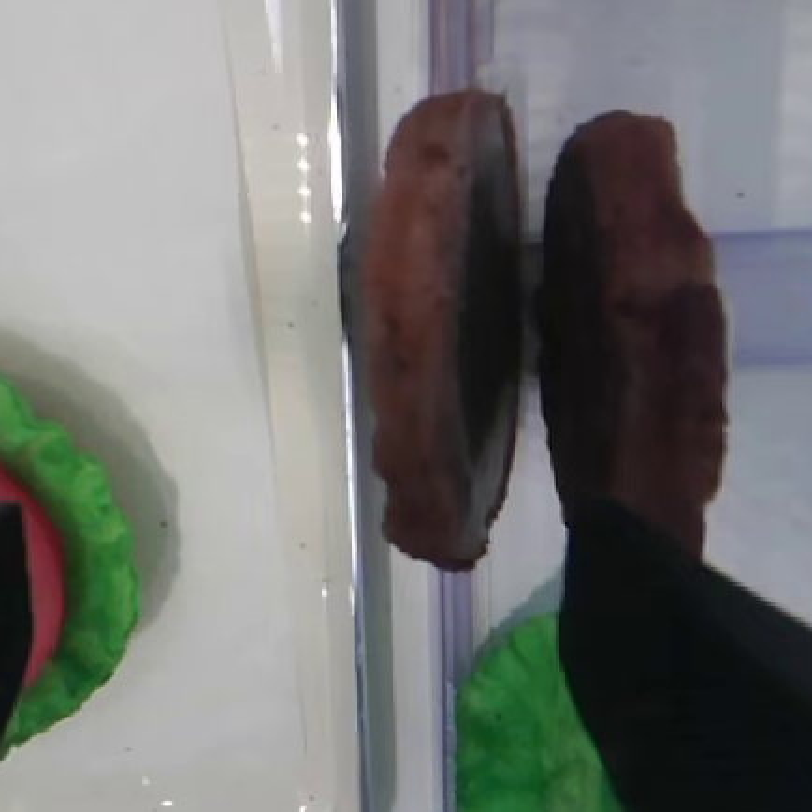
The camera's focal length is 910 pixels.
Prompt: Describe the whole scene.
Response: Two brown, patty-like shapes stand on edge side by side near the clear plastic edge of a container, with a black gripper finger reaching in at the lower right. Green, lettuce-like pieces are partly visible at the left and along the bottom, and the left one has something round and red on it. The surface on the left is white, and the plastic on the right has a faint purple tint.

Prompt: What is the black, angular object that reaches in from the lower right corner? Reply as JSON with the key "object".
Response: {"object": "gripper finger"}

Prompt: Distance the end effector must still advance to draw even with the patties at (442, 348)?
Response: 1.3 inches.

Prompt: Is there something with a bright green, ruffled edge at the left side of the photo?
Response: Yes, a bright green ruffled piece is partly in view at the left.

